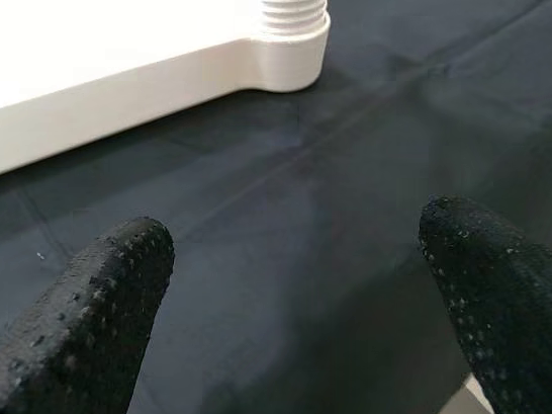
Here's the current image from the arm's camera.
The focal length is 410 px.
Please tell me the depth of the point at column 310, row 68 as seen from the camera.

around 9.9 inches

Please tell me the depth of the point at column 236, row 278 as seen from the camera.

around 6.8 inches

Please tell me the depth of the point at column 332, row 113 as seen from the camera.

around 9.5 inches

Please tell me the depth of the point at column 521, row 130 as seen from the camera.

around 9.2 inches

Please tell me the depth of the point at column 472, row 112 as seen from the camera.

around 9.5 inches

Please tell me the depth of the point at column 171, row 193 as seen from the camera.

around 8.0 inches

